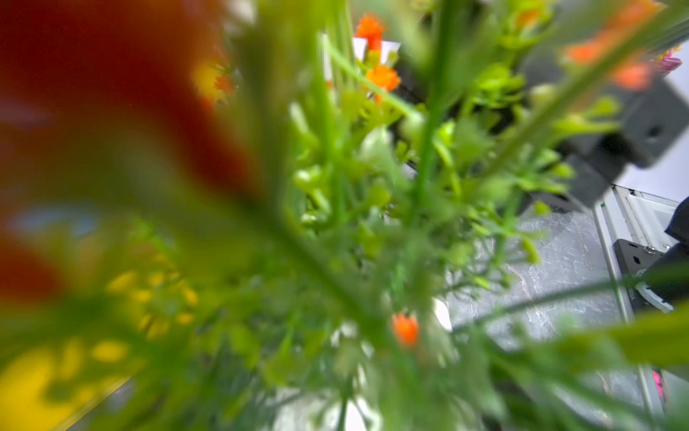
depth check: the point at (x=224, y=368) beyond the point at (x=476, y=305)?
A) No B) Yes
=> A) No
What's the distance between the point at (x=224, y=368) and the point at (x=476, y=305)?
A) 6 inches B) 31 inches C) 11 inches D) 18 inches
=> C) 11 inches
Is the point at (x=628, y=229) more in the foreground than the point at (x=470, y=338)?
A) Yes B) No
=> B) No
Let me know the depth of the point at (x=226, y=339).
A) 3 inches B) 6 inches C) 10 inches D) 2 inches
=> A) 3 inches
